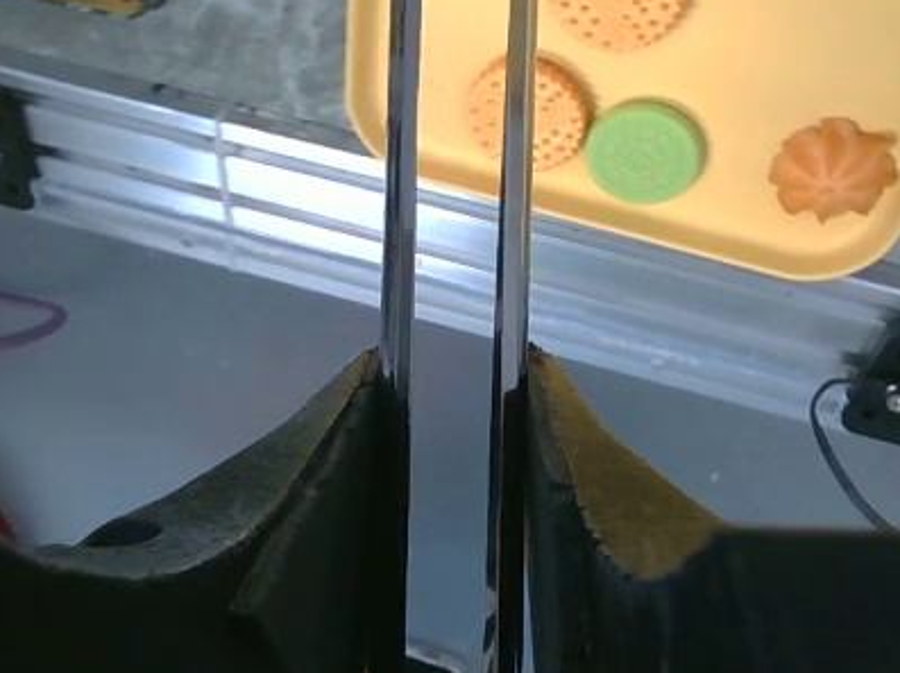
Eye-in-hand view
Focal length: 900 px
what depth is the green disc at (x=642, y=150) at About 34.4cm.
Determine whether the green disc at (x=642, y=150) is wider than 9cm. No
